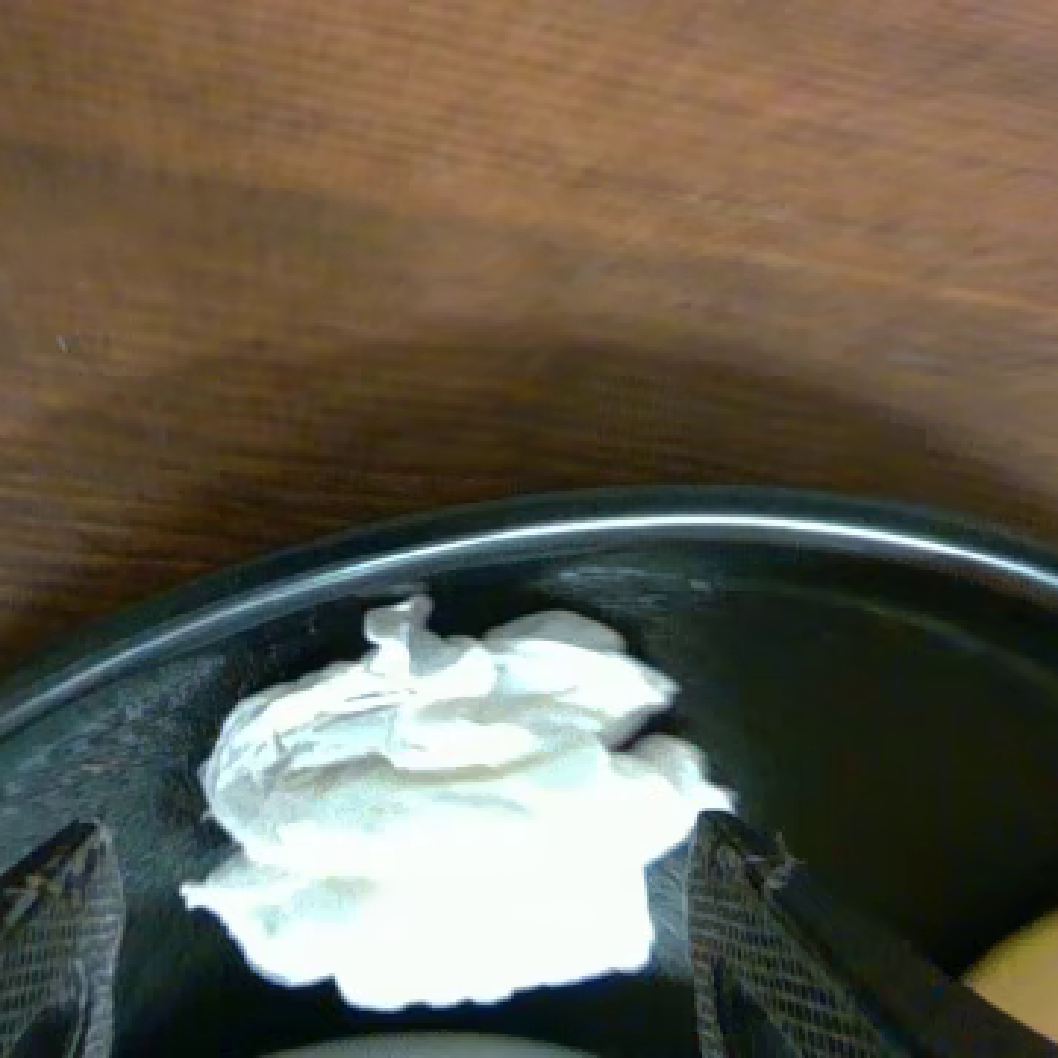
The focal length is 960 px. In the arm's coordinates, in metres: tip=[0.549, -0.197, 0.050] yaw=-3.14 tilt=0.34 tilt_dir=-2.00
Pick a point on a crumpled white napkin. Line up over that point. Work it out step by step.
Crumpled white napkin: pixel (454, 809)
Where the gripper would land: (370, 756)
Offset right in the picture ≈ 0.010 m
Offset up in the picture ≈ -0.006 m
Picture right, in the arm's axes = (cos(yaw), sin(yaw)) = (cos(-3.14), sin(-3.14)) = (-1.000, -0.002)
Picture up, in the arm's axes = (-sin(yaw), cos(yaw)) = (0.002, -1.000)
Move = offset right × picture right + offset up × picture up = 0.010 × (-1.000, -0.002) + (-0.006) × (0.002, -1.000) = (-0.010, 0.006) m
Goal = tip + move = (0.549, -0.197) + (-0.010, 0.006) = (0.539, -0.191) m
Distance to move = √((-0.010)² + 0.006²) = 0.012 m
Lined up already (within 0.02 m)? 0.012 < 0.02, so yes
